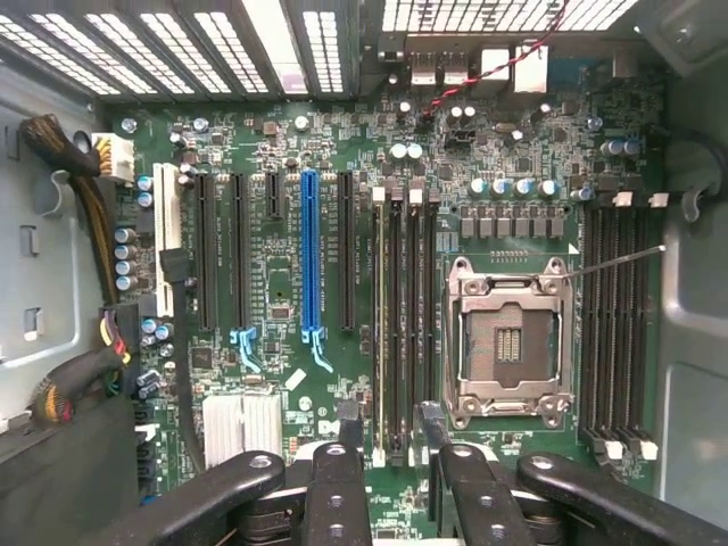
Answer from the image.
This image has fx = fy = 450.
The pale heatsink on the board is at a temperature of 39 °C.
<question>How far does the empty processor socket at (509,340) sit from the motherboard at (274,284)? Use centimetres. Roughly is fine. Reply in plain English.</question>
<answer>approx 14 centimetres</answer>
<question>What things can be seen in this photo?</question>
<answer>A green circuit board with a metal-framed processor socket, long black, white and blue slots, a pale heatsink, bundled cables, metal case walls and black gripper fingers are in view.</answer>
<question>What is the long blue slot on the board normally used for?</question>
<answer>It is normally used for plugging in an expansion card, such as a graphics card.</answer>
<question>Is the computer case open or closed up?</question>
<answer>The computer case is open, with its insides showing.</answer>
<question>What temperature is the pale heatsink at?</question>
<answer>The pale heatsink is at 39 °C.</answer>
